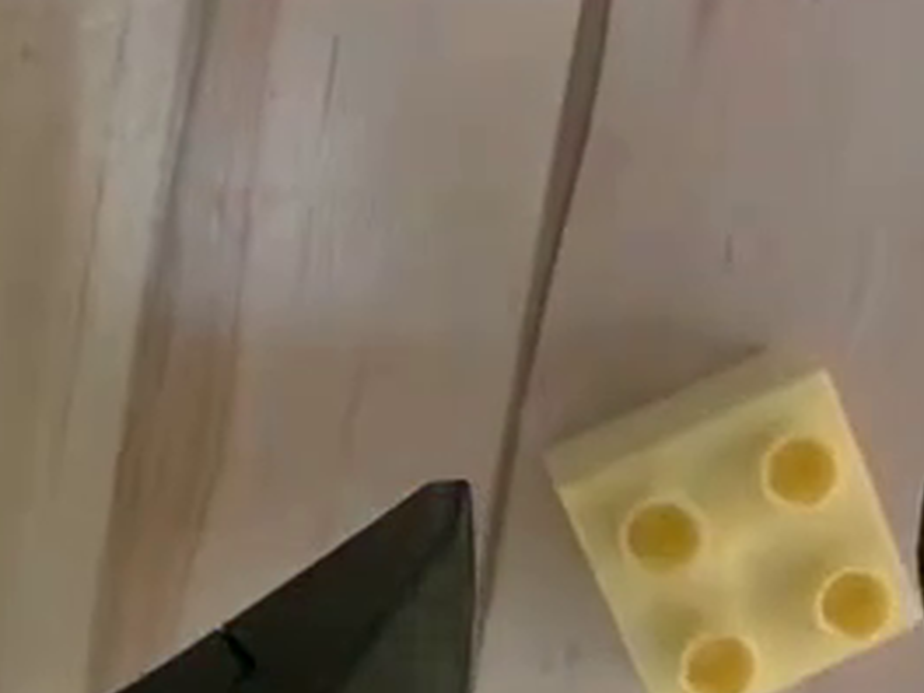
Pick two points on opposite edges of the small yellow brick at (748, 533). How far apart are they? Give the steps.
Physical size ≈ 3.2 cm
Edge pixels: (604, 597), (874, 479)
Size in the image = √((874 − 604)² + (597 − 479)²) = 295 px
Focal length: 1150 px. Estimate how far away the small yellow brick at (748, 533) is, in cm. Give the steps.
Distance from the camera = focal length × physical size ÷ size in the image = 1150 × 3.2 ÷ 295 = 12.5 cm
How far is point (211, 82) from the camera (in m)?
0.129
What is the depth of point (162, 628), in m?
0.136
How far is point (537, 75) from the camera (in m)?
0.135
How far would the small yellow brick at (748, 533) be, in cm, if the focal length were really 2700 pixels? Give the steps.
Distance from the camera = focal length × physical size ÷ size in the image = 2700 × 3.2 ÷ 295 = 29.3 cm
